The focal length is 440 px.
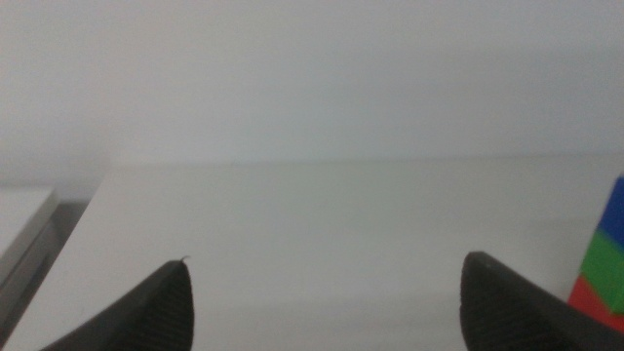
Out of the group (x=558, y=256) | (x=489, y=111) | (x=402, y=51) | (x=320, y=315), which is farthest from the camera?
(x=489, y=111)

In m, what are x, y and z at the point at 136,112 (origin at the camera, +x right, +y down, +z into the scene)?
(-0.244, -0.088, 0.598)

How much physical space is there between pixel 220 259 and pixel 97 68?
30.7cm

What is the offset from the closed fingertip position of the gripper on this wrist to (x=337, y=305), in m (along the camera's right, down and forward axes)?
(0.016, 0.089, 0.286)

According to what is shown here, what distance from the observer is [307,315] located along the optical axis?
0.39 meters

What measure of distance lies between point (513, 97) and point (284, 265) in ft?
1.44

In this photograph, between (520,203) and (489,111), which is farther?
(489,111)

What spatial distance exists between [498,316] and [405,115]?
573 mm

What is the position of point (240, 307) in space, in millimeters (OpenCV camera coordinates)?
(-69, 118, 401)

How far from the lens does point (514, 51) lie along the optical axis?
0.62 meters

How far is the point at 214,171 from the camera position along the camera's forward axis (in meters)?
0.62

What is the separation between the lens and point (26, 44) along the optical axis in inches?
21.37

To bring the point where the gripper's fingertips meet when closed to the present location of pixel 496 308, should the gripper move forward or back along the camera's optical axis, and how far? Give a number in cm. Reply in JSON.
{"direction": "back", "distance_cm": 2.1}

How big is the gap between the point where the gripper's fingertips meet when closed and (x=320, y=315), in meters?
0.29

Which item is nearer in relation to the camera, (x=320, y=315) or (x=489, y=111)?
(x=320, y=315)

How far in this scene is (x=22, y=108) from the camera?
0.58m

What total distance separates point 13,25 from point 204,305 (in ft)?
1.37

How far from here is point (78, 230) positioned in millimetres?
502

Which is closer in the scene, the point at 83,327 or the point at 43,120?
the point at 83,327

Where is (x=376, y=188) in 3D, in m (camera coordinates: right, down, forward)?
(0.081, 0.015, 0.593)

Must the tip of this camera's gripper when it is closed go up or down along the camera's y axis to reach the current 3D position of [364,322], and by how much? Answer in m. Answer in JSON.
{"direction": "down", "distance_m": 0.099}

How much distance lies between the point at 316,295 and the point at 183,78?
34.2 cm

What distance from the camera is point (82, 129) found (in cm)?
60.2

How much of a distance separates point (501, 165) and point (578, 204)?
0.12 m

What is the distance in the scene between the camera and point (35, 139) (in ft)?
1.97

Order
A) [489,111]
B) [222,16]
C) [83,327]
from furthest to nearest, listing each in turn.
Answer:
[489,111] > [222,16] > [83,327]

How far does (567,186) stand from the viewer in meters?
0.60
